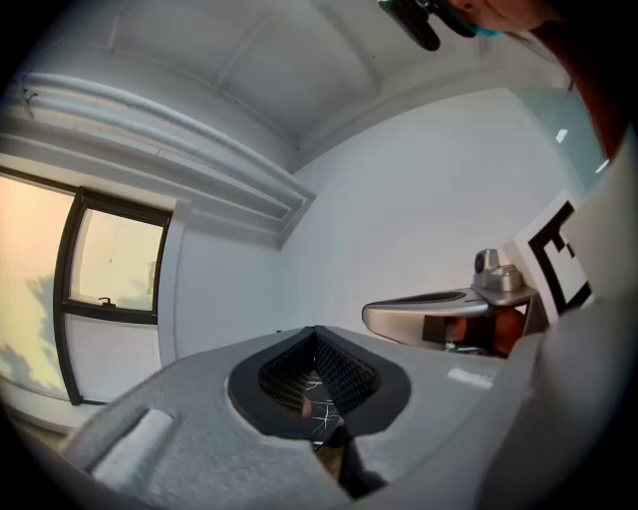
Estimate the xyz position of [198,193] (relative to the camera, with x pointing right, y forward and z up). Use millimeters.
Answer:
(-1010, 1033, 511)

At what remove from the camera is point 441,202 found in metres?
0.72

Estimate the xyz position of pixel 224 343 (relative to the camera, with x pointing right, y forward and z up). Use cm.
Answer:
(-74.6, 99.0, -71.9)

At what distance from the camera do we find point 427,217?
2.500 ft

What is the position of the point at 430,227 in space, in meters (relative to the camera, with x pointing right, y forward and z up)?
(0.646, 0.746, 0.151)

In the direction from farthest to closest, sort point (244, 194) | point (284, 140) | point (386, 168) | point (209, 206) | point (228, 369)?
1. point (284, 140)
2. point (244, 194)
3. point (209, 206)
4. point (386, 168)
5. point (228, 369)

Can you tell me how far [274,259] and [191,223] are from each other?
842mm

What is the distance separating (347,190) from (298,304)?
3.502 feet

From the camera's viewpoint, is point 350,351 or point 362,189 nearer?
point 350,351

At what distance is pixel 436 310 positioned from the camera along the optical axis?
80 millimetres

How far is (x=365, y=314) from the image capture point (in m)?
0.13

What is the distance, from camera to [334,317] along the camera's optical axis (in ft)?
3.45

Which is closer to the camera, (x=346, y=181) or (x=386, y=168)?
(x=386, y=168)

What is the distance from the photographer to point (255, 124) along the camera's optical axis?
1478 millimetres

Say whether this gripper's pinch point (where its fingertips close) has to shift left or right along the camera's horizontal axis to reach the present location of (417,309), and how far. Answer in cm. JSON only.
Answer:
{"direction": "right", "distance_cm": 6.2}

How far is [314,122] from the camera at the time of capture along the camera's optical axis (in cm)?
174.6

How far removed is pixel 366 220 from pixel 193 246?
131.2cm

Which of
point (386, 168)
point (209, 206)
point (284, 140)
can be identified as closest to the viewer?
point (386, 168)

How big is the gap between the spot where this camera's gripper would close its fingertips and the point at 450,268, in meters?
0.87

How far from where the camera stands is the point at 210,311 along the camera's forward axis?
97.8 centimetres

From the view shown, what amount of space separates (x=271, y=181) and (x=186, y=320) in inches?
51.31

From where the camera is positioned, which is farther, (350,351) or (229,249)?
(229,249)

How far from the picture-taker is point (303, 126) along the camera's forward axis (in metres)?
1.79

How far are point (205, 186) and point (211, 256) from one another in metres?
0.62

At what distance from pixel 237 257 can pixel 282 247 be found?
1.628 ft

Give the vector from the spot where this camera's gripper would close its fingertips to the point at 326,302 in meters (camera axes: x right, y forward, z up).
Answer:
(0.057, 1.008, -0.320)

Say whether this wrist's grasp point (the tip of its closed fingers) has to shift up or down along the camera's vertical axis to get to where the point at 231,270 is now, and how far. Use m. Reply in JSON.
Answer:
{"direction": "down", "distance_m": 0.090}
